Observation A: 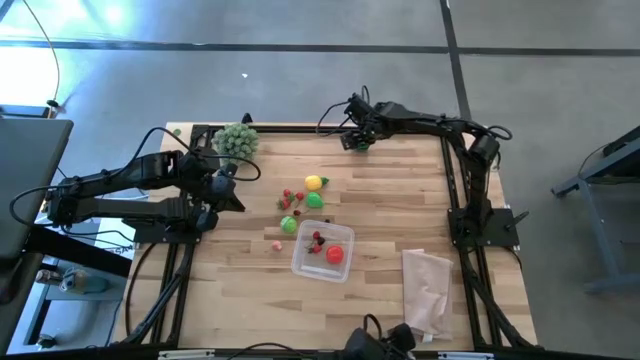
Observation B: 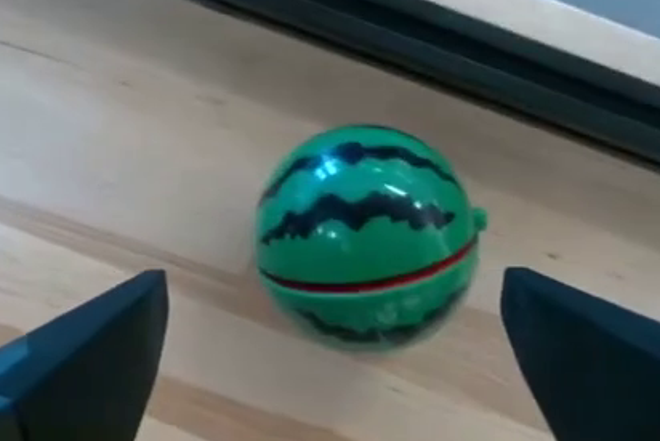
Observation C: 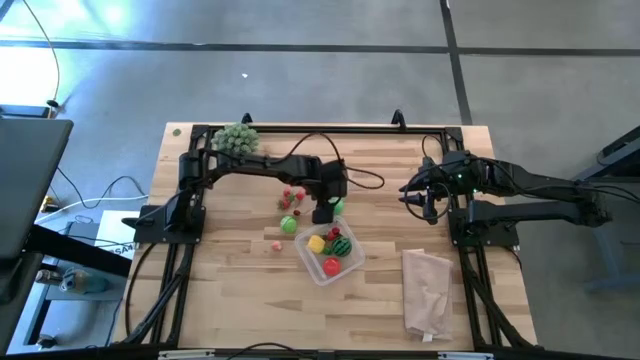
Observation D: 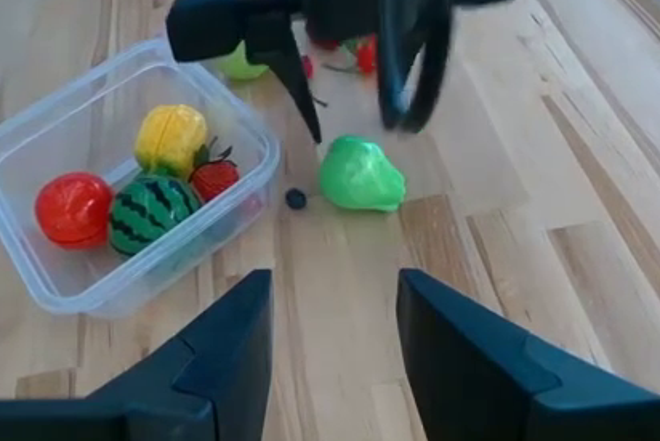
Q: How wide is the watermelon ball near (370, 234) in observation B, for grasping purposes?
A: Close to 6 centimetres.
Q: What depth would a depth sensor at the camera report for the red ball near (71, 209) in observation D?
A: I'd say 34 centimetres.
